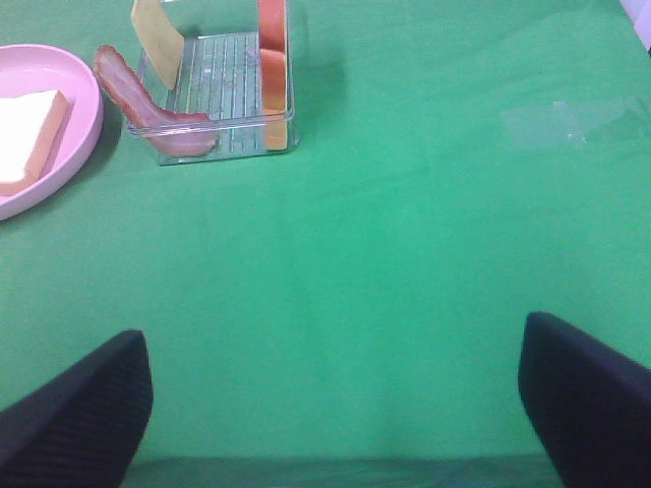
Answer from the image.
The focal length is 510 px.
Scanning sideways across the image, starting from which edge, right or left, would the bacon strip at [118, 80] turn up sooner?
left
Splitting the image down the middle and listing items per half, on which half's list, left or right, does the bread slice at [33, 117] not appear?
right
